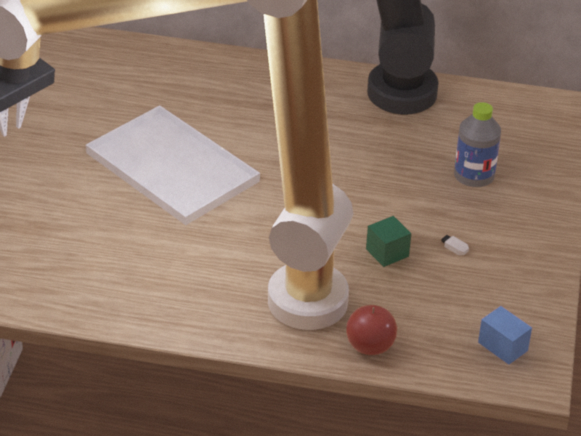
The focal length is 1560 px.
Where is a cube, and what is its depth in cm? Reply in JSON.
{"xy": [388, 240], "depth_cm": 231.0}
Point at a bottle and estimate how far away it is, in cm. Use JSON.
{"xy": [478, 147], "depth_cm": 243.4}
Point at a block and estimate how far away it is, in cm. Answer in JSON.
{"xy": [505, 335], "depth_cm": 216.8}
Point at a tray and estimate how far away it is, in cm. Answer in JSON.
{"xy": [173, 164], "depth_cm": 250.3}
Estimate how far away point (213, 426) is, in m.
3.254
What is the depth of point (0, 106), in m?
2.194
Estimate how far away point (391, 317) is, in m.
2.174
